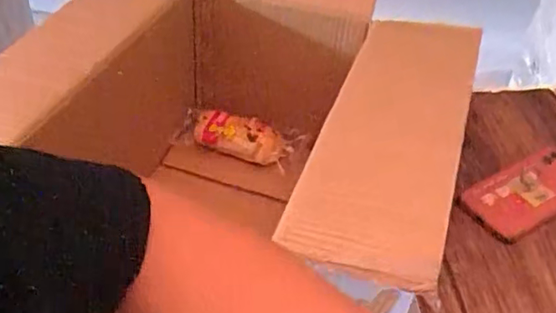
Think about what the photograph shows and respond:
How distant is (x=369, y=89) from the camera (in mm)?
658

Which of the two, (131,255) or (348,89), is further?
(348,89)

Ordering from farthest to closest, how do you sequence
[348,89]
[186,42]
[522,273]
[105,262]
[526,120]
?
[186,42] → [526,120] → [348,89] → [522,273] → [105,262]

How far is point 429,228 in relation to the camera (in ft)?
1.568

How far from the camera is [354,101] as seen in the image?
0.637 meters

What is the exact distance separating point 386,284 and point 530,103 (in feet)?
1.497

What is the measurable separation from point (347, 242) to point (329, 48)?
40.9 centimetres

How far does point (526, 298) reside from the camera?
56.3 cm

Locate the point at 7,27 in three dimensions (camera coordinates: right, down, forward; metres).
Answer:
(-0.570, -0.272, 1.142)

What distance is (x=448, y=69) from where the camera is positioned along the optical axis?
2.055 ft

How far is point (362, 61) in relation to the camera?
0.696 meters

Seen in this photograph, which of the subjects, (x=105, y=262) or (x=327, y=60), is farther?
(x=327, y=60)

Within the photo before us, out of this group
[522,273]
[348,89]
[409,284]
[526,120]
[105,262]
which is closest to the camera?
[105,262]

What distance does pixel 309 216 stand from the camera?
0.494 metres

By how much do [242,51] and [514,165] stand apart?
0.409m

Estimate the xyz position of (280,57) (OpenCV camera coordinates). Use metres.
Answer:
(0.004, -0.149, 0.843)

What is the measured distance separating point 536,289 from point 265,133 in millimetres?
427

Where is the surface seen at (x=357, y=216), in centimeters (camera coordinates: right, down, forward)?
(6.7, 5.1, 48.9)

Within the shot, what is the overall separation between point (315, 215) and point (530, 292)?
0.238m

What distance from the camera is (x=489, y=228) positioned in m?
0.624

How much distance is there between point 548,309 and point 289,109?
18.55 inches

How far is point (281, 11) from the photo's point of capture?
775mm
